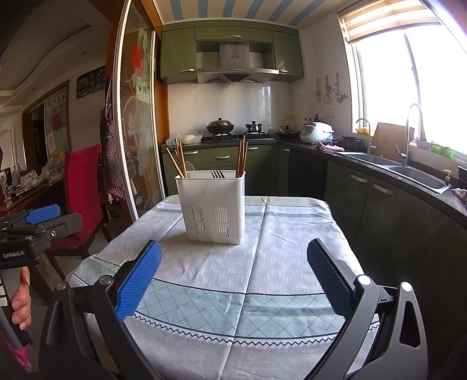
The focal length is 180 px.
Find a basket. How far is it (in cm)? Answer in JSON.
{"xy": [213, 205], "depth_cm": 37.3}
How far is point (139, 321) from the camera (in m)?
0.205
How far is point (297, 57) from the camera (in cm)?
172.7
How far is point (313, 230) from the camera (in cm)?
43.0
